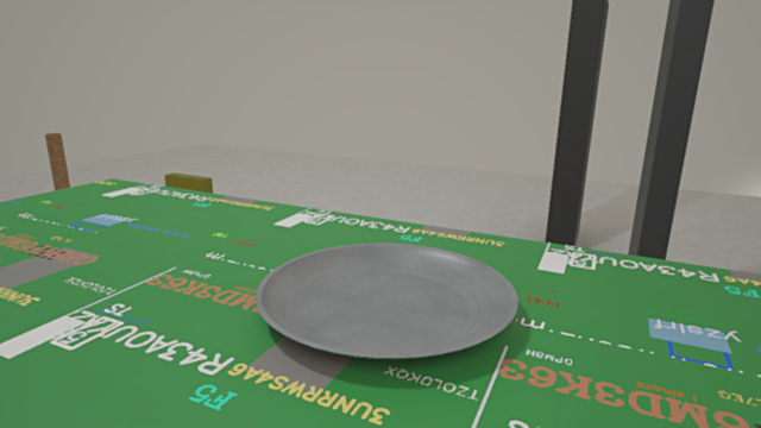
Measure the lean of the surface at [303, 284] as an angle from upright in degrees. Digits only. 67
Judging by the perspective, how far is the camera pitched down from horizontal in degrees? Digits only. 16
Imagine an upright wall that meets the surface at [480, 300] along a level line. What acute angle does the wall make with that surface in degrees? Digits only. 67
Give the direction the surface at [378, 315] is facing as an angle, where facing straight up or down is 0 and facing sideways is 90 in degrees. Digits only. 0
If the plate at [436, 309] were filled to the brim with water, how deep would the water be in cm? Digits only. 2
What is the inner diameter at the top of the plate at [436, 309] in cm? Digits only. 21
